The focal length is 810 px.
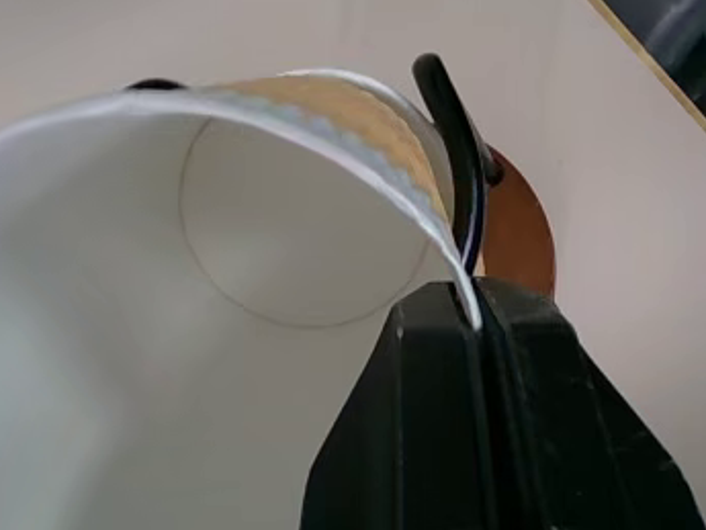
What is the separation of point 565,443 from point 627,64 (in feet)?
0.793

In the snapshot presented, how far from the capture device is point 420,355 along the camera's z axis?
7.3cm

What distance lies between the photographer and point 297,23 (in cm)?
31.3

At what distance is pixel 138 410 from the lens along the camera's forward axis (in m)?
0.130

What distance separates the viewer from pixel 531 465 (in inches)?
2.47

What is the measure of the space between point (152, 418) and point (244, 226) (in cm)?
4.5

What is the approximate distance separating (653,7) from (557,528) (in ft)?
1.821

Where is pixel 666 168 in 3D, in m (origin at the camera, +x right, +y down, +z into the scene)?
(0.106, -0.033, 0.269)

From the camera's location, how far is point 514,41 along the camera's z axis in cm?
28.8

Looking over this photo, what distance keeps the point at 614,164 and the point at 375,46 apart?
3.91 inches

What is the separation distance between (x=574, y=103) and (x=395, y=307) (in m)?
0.219

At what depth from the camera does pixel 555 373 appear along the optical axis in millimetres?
70

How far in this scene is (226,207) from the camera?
159 mm

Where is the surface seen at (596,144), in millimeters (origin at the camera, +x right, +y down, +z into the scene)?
(85, -42, 277)

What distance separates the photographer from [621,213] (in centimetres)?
27.2

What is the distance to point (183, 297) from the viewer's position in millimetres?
156

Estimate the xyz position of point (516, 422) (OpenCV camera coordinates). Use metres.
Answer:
(0.014, 0.013, 0.067)
